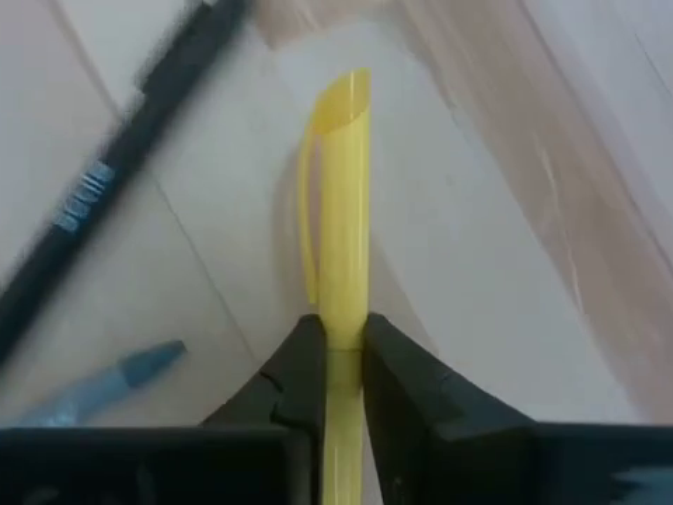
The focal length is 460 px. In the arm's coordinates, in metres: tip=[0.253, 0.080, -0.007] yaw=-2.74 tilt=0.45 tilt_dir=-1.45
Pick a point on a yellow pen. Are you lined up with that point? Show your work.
Yellow pen: pixel (338, 211)
Going straight down, the gripper lands at: (329, 329)
Gap right in the picture ≈ -0.002 m
Gap up in the picture ≈ 0.028 m
Picture right, in the arm's axes = (cos(yaw), sin(yaw)) = (cos(-2.74), sin(-2.74)) = (-0.920, -0.391)
Picture up, in the arm's axes = (-sin(yaw), cos(yaw)) = (0.391, -0.920)
Move = gap right × picture right + gap up × picture up = -0.002 × (-0.920, -0.391) + 0.028 × (0.391, -0.920) = (0.013, -0.025) m
Goal = tip + move = (0.253, 0.080) + (0.013, -0.025) = (0.266, 0.055) m
Length of the move = √(0.013² + (-0.025)²) = 0.028 m
Lined up (within 0.02 m)? 0.028 ≥ 0.02, so no
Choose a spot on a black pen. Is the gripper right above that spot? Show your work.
Black pen: pixel (84, 211)
Going straight down, the gripper lands at: (329, 329)
Gap right in the picture ≈ -0.060 m
Gap up in the picture ≈ 0.029 m
Picture right, in the arm's axes = (cos(yaw), sin(yaw)) = (cos(-2.74), sin(-2.74)) = (-0.920, -0.391)
Picture up, in the arm's axes = (-sin(yaw), cos(yaw)) = (0.391, -0.920)
Move = gap right × picture right + gap up × picture up = -0.060 × (-0.920, -0.391) + 0.029 × (0.391, -0.920) = (0.067, -0.003) m
Goal = tip + move = (0.253, 0.080) + (0.067, -0.003) = (0.320, 0.077) m
Length of the move = √(0.067² + (-0.003)²) = 0.067 m
Lined up (within 0.02 m)? 0.067 ≥ 0.02, so no
